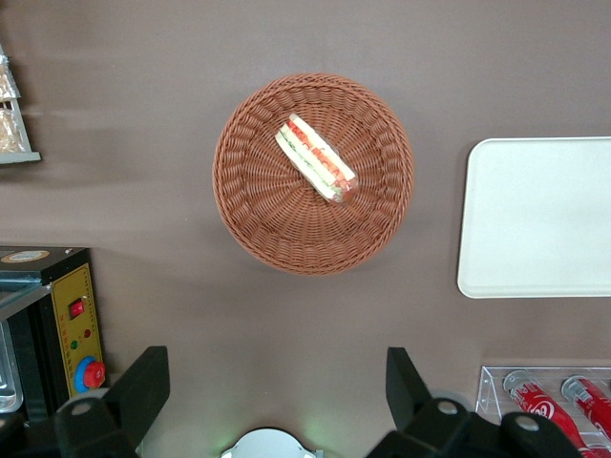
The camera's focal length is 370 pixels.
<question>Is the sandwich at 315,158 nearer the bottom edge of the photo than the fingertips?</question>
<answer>No.</answer>
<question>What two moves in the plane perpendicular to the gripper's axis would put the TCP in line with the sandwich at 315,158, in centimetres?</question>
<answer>To line the gripper up with the sandwich at 315,158 in its own frame, it should move 2.4 cm right and 9.6 cm up.</answer>
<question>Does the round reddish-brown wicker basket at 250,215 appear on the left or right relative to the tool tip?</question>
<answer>It's left for the round reddish-brown wicker basket at 250,215.</answer>
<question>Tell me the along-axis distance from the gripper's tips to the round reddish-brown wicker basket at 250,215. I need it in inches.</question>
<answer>Close to 17.3 in.</answer>
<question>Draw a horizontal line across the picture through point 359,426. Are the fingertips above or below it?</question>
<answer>The fingertips appear above point 359,426 in the picture.</answer>
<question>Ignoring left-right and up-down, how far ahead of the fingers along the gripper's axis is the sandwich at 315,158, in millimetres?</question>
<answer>Roughly 349 mm ahead of the tips.</answer>
